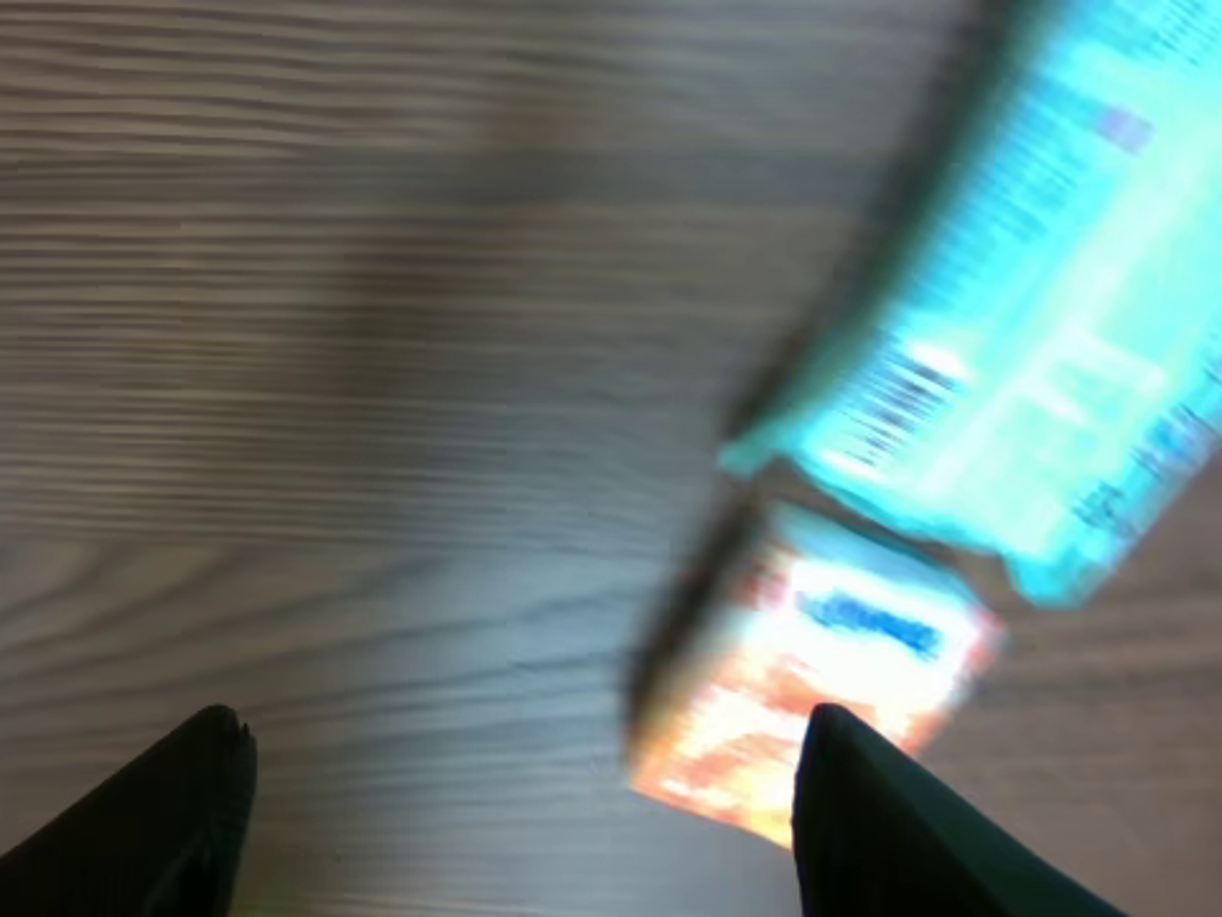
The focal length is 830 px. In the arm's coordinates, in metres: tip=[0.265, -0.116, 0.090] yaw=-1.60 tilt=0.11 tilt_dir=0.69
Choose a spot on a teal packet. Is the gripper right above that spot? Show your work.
Teal packet: at (1093, 327)
Where the gripper would land: (537, 449)
Error right in the image ≈ 0.100 m
Error up in the image ≈ 0.036 m
Image right, in the arm's axes = (cos(yaw), sin(yaw)) = (cos(-1.60), sin(-1.60)) = (-0.029, -1.000)
Image up, in the arm's axes = (-sin(yaw), cos(yaw)) = (1.000, -0.029)
Move = error right × image right + error up × image up = 0.100 × (-0.029, -1.000) + 0.036 × (1.000, -0.029) = (0.033, -0.101) m
Goal = tip + move = (0.265, -0.116) + (0.033, -0.101) = (0.298, -0.217) m
Length of the move = √(0.033² + (-0.101)²) = 0.106 m
Lined up (within 0.02 m)? 0.106 ≥ 0.02, so no
